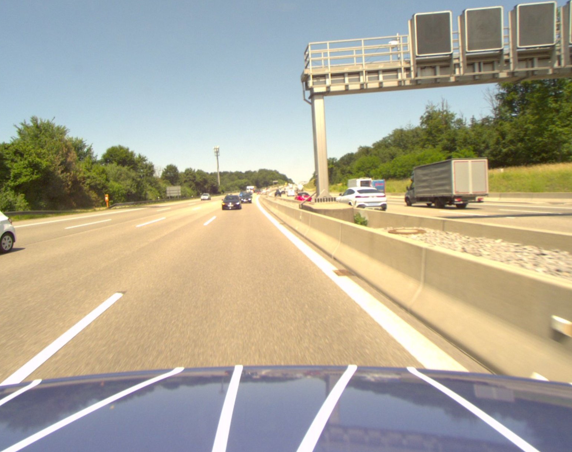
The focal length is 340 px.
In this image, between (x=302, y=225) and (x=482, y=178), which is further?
(x=482, y=178)

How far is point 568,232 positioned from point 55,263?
52.0 feet

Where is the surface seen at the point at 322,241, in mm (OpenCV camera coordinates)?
(873, 384, 9267)

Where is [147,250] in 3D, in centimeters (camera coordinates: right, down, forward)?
(-425, 75, 973)

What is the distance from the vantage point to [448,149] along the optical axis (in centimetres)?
7839

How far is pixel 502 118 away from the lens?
7571cm

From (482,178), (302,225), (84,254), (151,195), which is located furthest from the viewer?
(151,195)

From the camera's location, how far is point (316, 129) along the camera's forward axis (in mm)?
13419

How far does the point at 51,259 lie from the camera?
8.47m

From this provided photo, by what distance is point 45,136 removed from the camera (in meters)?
43.2

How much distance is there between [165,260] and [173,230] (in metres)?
6.91

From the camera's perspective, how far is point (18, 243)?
363 inches

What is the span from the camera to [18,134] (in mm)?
43167

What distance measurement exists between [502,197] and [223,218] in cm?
1647

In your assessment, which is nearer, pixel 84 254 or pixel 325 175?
pixel 84 254

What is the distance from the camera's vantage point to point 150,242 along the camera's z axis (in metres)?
11.5

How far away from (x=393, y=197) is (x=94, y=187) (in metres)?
46.9

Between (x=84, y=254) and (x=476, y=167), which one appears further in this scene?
(x=476, y=167)

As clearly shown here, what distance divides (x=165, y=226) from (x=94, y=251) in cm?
731

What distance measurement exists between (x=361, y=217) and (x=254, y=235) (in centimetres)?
407

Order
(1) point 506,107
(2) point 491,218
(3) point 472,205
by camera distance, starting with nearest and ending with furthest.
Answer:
(2) point 491,218, (3) point 472,205, (1) point 506,107

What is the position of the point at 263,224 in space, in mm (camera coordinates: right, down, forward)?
(-1315, -98, 17258)

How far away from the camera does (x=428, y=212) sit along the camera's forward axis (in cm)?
2271
